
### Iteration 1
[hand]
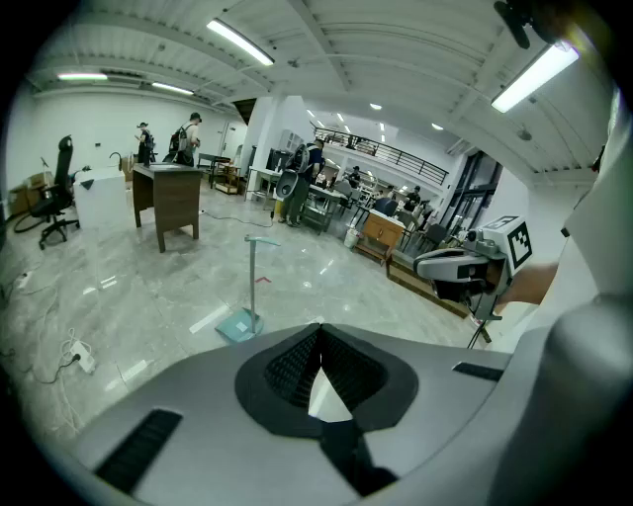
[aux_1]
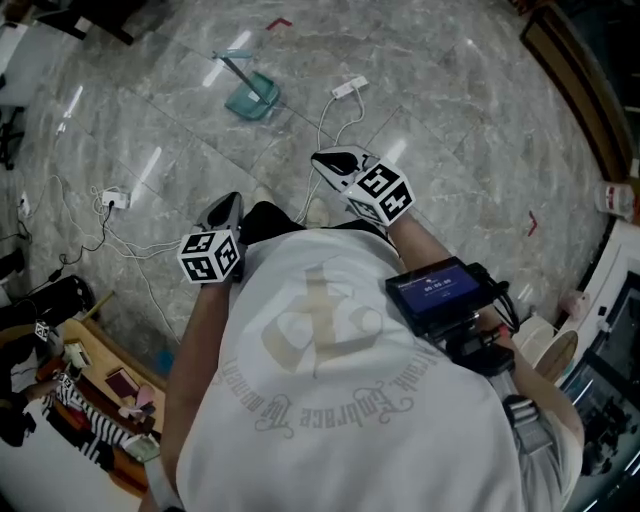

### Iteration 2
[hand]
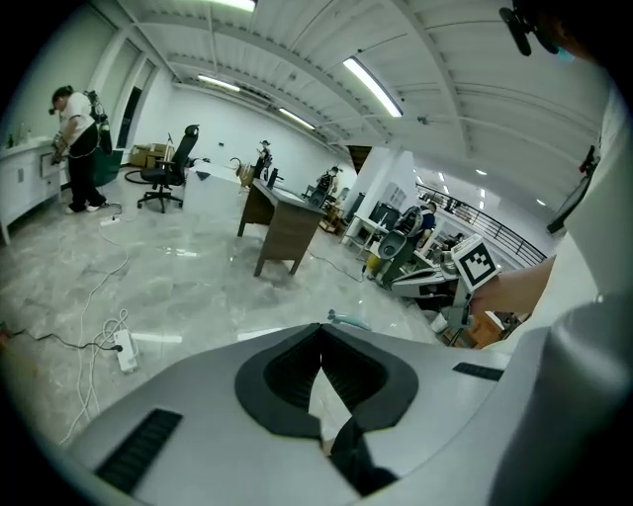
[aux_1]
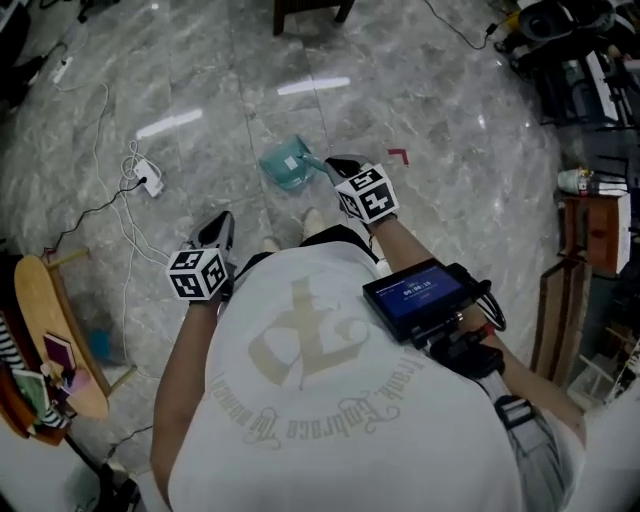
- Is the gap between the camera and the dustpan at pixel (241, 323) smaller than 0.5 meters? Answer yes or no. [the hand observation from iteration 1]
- No.
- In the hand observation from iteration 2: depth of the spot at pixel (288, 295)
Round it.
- 1.6 meters.
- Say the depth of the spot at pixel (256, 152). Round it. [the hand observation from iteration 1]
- 2.9 meters.
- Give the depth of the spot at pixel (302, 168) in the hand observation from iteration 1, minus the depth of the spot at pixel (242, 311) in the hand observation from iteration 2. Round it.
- 1.0 meters.
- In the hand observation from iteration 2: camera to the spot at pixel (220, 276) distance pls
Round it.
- 1.3 meters.
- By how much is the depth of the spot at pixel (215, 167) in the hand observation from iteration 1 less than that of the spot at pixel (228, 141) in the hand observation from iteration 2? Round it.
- 0.6 meters.
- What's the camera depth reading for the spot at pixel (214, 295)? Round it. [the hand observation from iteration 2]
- 1.1 meters.
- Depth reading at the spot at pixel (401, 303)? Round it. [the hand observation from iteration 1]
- 1.6 meters.
